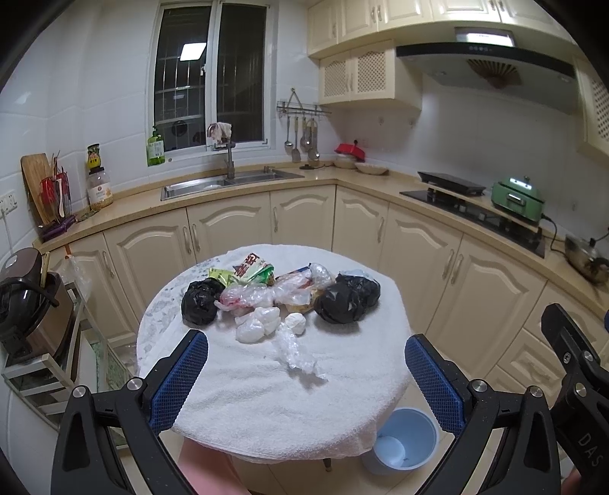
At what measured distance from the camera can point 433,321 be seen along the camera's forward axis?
1.00 metres

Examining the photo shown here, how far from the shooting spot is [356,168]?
1.70 meters

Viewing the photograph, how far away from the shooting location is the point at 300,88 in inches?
56.80

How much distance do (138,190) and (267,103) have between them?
108.9 cm

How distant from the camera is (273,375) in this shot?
341mm

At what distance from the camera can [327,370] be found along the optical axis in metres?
0.36

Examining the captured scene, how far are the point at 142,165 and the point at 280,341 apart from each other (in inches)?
58.42

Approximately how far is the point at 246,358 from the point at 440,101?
5.400 feet

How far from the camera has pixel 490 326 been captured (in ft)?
2.40

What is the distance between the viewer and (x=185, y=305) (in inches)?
16.83

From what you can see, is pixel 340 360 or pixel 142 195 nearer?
pixel 340 360

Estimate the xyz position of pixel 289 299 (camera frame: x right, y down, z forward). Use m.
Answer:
(-0.030, 0.062, 0.453)

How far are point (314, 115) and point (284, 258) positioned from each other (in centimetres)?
150.0

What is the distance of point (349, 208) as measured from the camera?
1305 mm

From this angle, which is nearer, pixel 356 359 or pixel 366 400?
pixel 366 400

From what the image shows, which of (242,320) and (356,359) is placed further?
(242,320)

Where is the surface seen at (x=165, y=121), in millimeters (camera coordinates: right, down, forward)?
(-958, -994, 1185)
